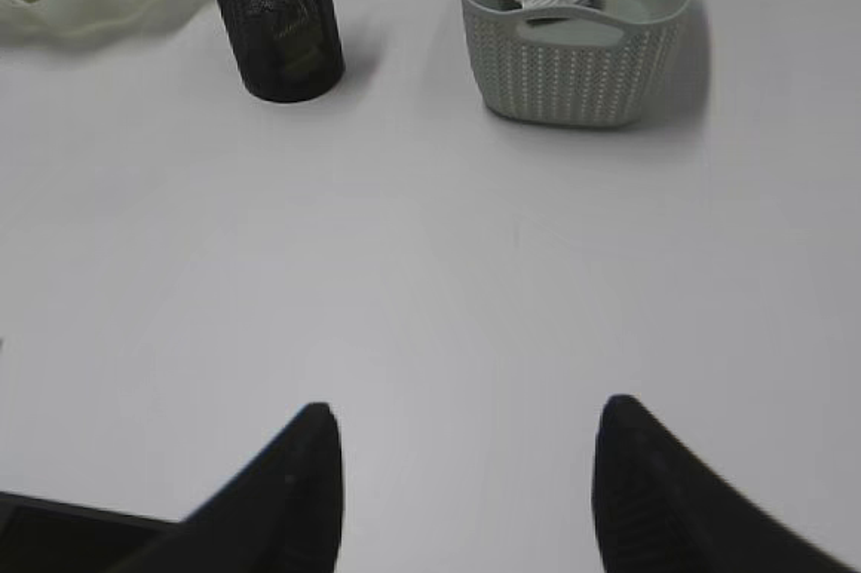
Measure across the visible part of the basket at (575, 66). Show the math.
True size ≈ 13.3 cm
Opposite edges: (469, 51), (674, 51)
Size in pixels = 674 − 469 = 205 px
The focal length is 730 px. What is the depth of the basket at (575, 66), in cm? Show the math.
Depth = focal length × true size / size in pixels = 730 × 13.3 / 205 = 47.4 cm
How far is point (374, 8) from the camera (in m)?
0.61
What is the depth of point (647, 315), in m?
0.42
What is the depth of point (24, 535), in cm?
37.0
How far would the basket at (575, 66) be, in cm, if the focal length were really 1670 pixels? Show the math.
Depth = focal length × true size / size in pixels = 1670 × 13.3 / 205 = 108.3 cm
